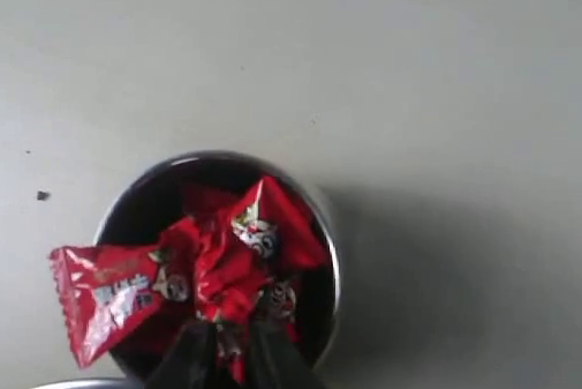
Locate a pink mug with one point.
no pink mug in view
Along the gripper's axis, how far is the cup at pixel (x=329, y=245) ahead of the jaws, in mm? Number only.
27
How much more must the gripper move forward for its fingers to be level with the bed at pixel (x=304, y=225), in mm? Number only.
no bed in view
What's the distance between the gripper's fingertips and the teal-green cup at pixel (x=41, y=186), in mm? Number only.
teal-green cup not found
